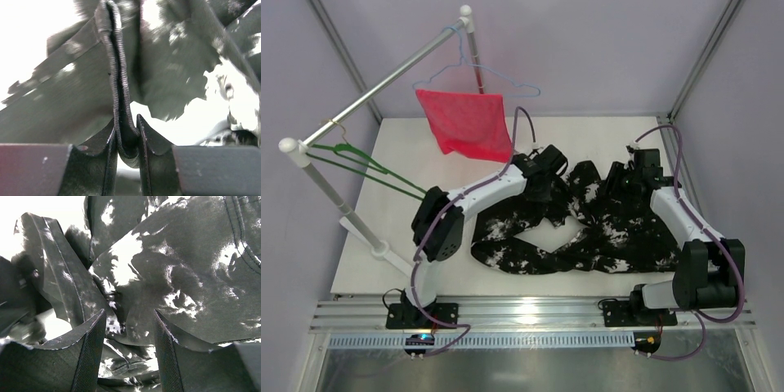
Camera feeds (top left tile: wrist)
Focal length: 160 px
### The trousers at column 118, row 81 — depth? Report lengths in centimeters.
The trousers at column 118, row 81 sits about 11.7 centimeters away.

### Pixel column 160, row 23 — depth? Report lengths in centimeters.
Pixel column 160, row 23 sits about 17.3 centimeters away.

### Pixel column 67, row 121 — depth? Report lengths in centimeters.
Pixel column 67, row 121 sits about 19.4 centimeters away.

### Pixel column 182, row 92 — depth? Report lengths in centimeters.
Pixel column 182, row 92 sits about 20.6 centimeters away.

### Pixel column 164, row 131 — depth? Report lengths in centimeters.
Pixel column 164, row 131 sits about 23.1 centimeters away.

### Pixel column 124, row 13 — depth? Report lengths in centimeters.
Pixel column 124, row 13 sits about 16.2 centimeters away.

